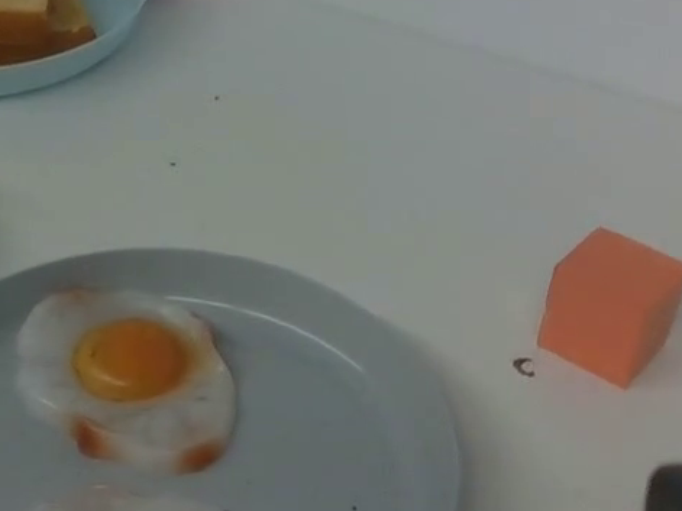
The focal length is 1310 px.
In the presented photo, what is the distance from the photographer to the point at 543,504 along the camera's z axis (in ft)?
1.393

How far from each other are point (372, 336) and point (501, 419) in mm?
51

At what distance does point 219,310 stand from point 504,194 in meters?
0.150

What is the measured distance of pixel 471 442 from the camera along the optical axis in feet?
1.458

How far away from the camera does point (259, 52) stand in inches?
25.37

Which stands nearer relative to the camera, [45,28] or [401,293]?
[401,293]

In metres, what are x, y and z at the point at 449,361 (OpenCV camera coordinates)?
(0.038, 0.038, 0.475)

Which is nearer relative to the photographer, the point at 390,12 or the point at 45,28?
the point at 45,28

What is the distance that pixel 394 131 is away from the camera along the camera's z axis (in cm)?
59.7

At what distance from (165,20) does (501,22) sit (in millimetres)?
168

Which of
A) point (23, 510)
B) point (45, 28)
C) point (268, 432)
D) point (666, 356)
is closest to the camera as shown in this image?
point (23, 510)

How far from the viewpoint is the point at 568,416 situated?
45.8cm

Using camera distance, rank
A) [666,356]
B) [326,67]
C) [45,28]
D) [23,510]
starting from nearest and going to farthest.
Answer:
[23,510] → [666,356] → [45,28] → [326,67]

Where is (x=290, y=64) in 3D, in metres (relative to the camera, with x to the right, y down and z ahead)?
(-0.025, -0.093, 0.639)

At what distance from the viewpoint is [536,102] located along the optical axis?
62.9cm

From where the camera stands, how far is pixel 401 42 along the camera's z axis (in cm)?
66.4

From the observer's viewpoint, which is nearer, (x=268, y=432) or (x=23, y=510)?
(x=23, y=510)

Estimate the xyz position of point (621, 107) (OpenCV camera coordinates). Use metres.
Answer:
(0.130, -0.069, 0.630)

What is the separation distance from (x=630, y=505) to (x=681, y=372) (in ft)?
0.235

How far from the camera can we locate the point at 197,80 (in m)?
0.619

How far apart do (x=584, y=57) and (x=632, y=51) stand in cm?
2.3

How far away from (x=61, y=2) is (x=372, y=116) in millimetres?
160

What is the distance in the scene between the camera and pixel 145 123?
58.4cm
